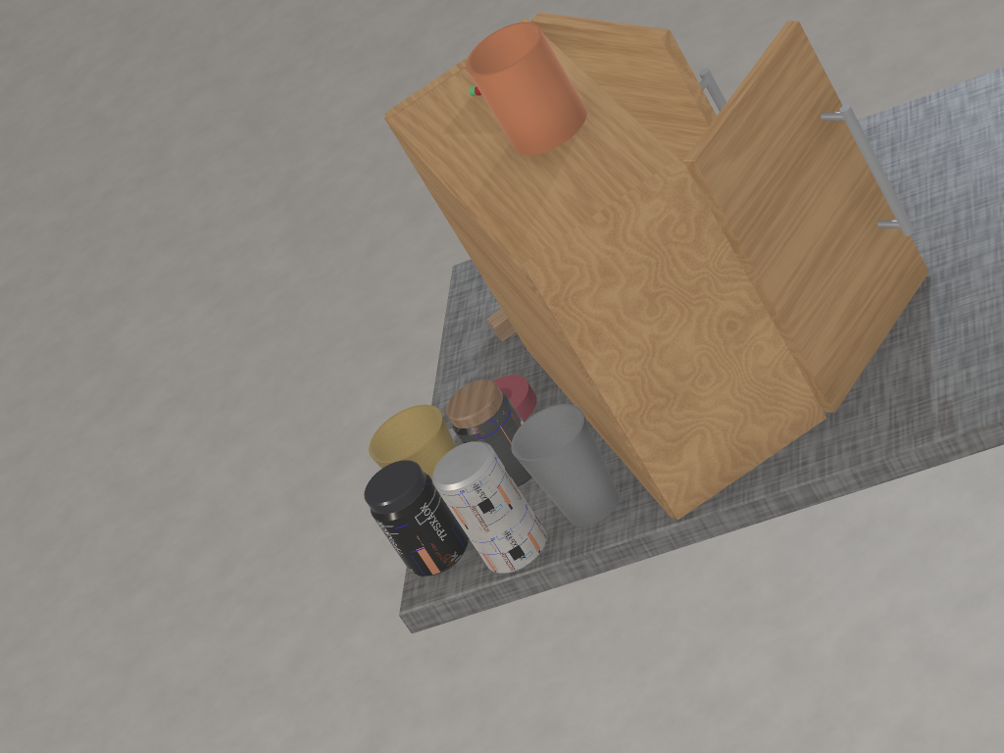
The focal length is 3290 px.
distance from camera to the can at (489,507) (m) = 3.1
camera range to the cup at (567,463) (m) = 3.1
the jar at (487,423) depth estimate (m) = 3.2
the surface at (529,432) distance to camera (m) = 3.2
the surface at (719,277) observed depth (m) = 3.0
